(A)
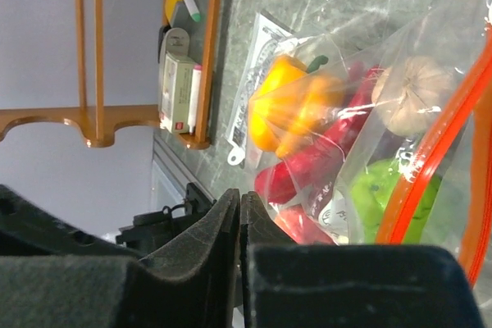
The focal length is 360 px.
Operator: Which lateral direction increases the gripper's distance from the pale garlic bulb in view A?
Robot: left
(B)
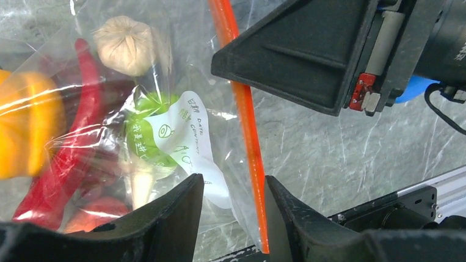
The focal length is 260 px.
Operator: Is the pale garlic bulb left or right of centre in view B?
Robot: left
